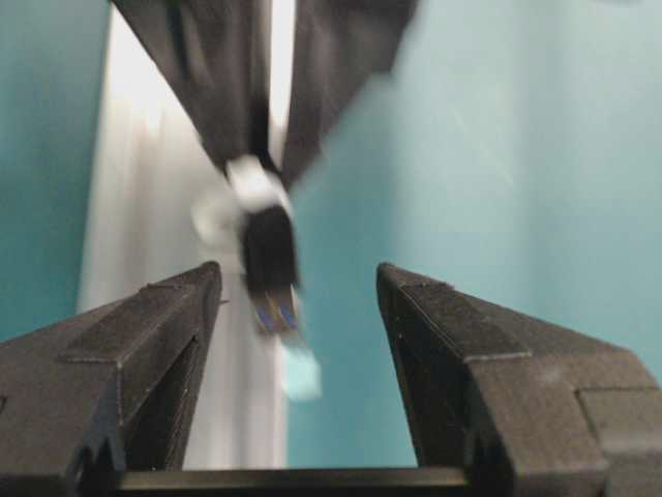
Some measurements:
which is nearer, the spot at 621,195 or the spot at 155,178 spot at 155,178
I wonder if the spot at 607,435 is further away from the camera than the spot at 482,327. No
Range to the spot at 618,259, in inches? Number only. 9.2
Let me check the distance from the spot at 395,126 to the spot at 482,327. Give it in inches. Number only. 6.3
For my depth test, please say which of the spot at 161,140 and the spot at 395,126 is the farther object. spot at 395,126
